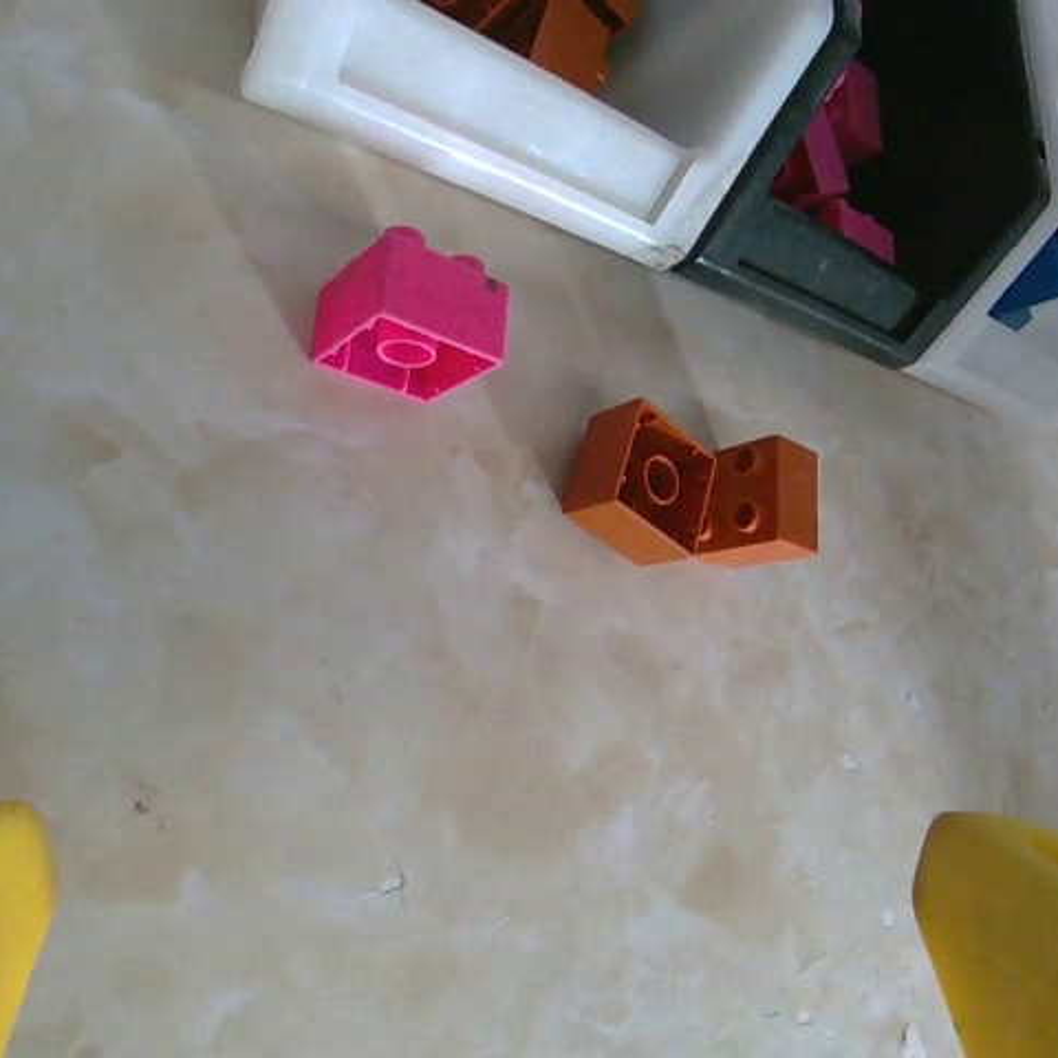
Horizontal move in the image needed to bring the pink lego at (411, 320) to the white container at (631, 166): right.
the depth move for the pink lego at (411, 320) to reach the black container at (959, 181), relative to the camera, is farther
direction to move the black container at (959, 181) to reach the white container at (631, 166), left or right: left
